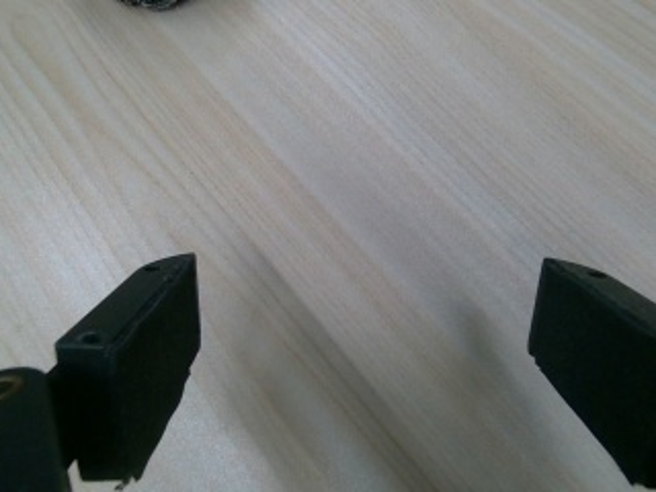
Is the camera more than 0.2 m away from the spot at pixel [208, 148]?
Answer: no
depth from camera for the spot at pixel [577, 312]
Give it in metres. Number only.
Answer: 0.083
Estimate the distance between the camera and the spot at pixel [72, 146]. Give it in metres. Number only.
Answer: 0.139
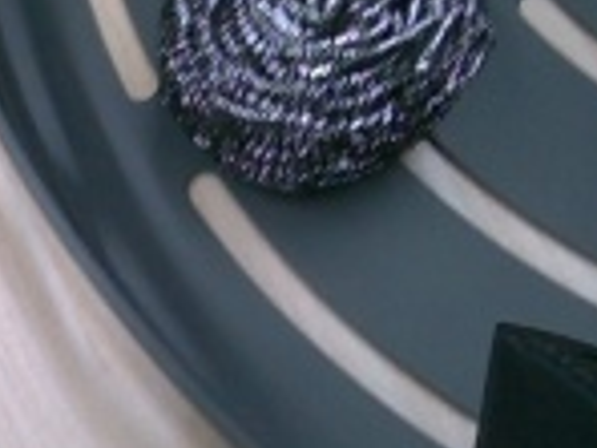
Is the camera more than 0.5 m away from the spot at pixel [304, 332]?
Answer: no
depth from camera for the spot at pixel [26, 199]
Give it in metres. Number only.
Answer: 0.184
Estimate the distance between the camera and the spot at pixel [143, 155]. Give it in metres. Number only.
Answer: 0.187
